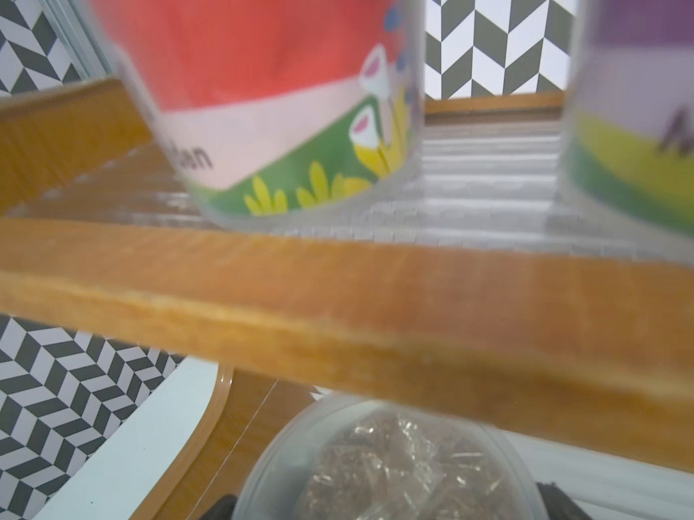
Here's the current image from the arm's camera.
Q1. Self-check: in my camera frame, up or down to aim at the seed container @ (387, 491)?
A1. Up

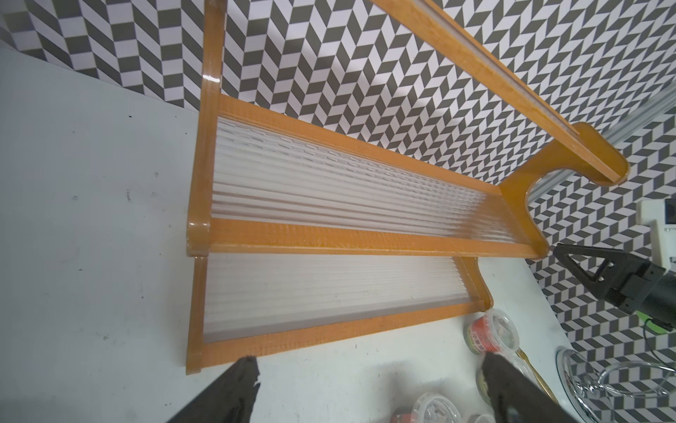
Q2. Self-check: in my camera frame, up or down to aim at the cups @ (435, 408)?
A2. Down

